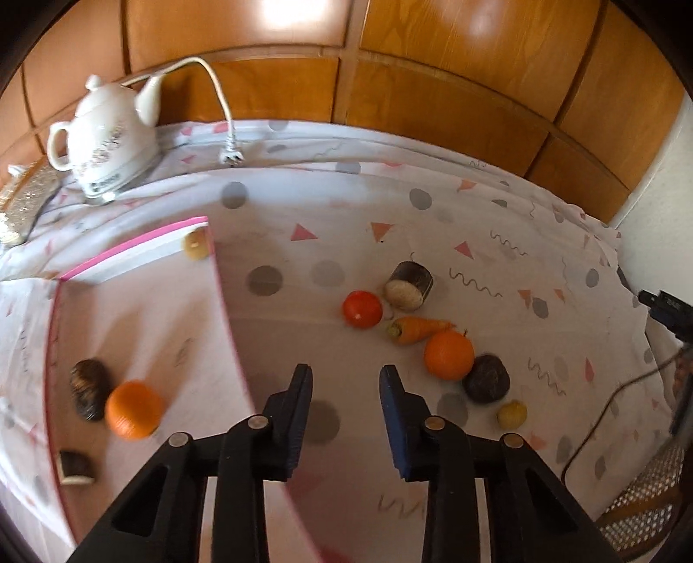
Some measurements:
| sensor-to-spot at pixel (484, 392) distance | 17.4cm |
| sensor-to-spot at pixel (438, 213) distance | 30.5cm |
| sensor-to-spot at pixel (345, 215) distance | 27.4cm |
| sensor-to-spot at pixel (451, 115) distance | 32.6cm |
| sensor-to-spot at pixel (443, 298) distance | 24.0cm |
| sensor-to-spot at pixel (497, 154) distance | 37.2cm |
